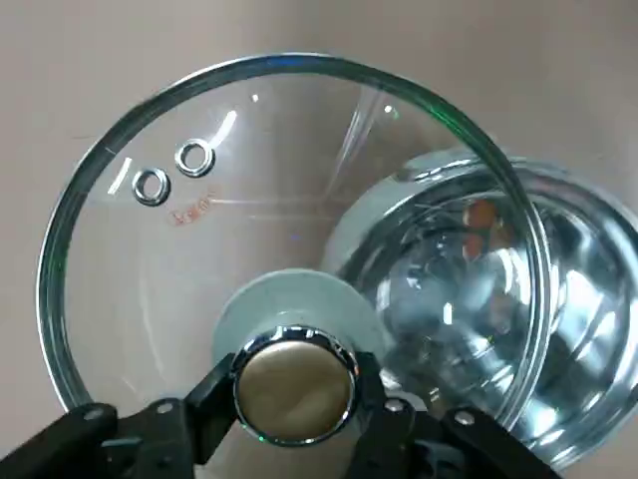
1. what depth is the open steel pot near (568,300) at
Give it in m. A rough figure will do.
Its depth is about 0.27 m.
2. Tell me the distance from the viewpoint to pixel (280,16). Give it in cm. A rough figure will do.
35 cm, roughly.
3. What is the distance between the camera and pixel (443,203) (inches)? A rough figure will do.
8 in.
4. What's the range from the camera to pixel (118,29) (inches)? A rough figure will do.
The camera is 14 in from pixel (118,29).
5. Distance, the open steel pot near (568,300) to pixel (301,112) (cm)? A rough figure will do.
I'd say 24 cm.
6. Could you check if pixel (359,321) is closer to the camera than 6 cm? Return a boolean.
false
